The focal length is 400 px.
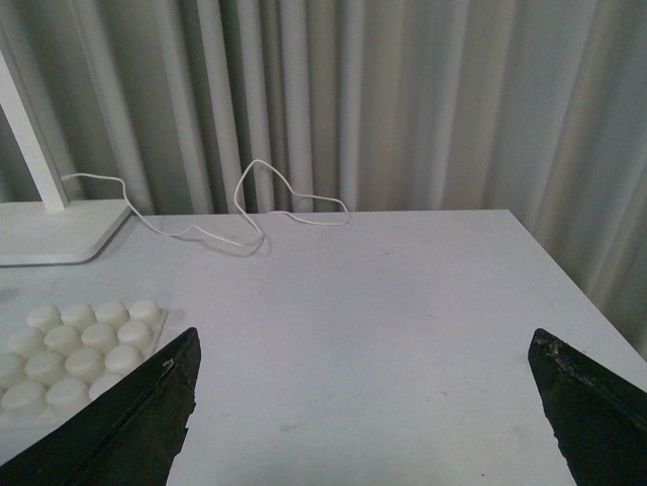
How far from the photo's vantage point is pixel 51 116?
22.42 inches

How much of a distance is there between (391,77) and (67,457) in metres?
0.587

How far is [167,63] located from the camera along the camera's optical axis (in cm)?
53.1

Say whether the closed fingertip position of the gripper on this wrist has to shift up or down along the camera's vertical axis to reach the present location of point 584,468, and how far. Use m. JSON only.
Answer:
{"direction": "down", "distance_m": 0.023}

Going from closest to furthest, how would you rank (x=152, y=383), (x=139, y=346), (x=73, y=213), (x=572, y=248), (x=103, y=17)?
(x=152, y=383) → (x=139, y=346) → (x=103, y=17) → (x=73, y=213) → (x=572, y=248)

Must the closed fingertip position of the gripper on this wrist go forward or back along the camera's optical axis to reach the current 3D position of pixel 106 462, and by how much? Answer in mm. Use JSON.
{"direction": "back", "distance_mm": 36}

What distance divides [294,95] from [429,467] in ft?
1.515

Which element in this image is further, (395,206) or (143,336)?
(395,206)

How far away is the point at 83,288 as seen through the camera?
0.457m

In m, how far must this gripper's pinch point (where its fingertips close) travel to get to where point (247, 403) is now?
0.253

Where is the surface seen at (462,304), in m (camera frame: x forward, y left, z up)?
(0.423, -0.146, -0.059)

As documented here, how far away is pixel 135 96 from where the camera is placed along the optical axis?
0.575 meters

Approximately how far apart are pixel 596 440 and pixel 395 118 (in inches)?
22.40

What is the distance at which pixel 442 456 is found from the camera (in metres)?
0.281

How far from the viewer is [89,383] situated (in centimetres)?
32.0

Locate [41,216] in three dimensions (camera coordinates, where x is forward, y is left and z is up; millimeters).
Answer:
(576, 407, 46)

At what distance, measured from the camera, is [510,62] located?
559 mm

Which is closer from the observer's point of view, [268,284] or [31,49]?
[268,284]

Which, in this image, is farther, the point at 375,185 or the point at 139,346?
the point at 375,185

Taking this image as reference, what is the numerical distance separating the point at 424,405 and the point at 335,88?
0.436 meters

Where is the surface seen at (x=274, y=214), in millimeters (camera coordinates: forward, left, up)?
(607, 74, 51)

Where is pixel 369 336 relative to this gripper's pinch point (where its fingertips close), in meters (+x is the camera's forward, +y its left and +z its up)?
(0.284, -0.036, -0.062)

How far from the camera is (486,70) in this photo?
0.563 m

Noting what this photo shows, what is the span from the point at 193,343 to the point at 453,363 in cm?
30.6

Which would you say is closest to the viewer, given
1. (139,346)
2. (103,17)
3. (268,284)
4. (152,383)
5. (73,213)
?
(152,383)

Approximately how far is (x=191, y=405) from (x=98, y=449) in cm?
3.3

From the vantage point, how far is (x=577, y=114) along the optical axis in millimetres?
559
